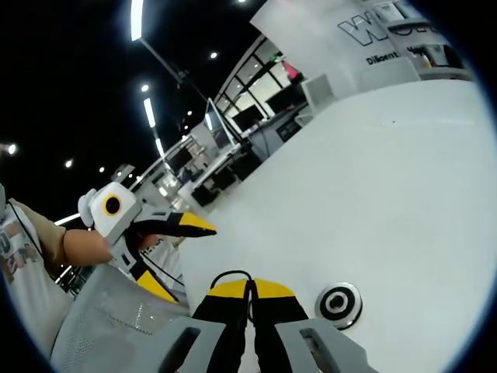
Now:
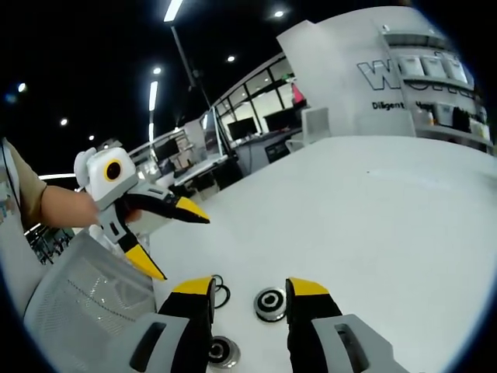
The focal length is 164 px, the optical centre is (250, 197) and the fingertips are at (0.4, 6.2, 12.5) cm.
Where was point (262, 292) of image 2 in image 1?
[324, 293]
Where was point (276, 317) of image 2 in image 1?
[347, 324]
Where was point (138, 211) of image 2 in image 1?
[151, 236]
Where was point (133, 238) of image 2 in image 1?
[143, 264]
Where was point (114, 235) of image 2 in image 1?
[126, 265]
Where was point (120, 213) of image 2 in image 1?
[132, 242]
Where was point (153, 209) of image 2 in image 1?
[162, 231]
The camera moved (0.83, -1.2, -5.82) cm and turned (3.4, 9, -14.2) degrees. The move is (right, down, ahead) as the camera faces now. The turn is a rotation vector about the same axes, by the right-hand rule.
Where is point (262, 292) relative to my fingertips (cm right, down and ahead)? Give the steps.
In image 1: (324, 293)
Lens distortion: too large to triangulate
Depth ≈ 17.5 cm
Right of the camera ≈ 1.5 cm
Down from the camera ≈ 11.4 cm
Offset = (right, down, depth) - fingertips = (1.5, 11.4, 17.5) - (0.4, 6.2, 12.5) = (1.1, 5.2, 5.0) cm
Between the fingers? no
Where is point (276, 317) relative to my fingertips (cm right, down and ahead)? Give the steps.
In image 1: (347, 324)
Lens distortion: too large to triangulate
Depth ≈ 14.8 cm
Right of the camera ≈ 3.0 cm
Down from the camera ≈ 13.5 cm
Offset = (right, down, depth) - fingertips = (3.0, 13.5, 14.8) - (0.4, 6.2, 12.5) = (2.6, 7.3, 2.3) cm
Between the fingers? no
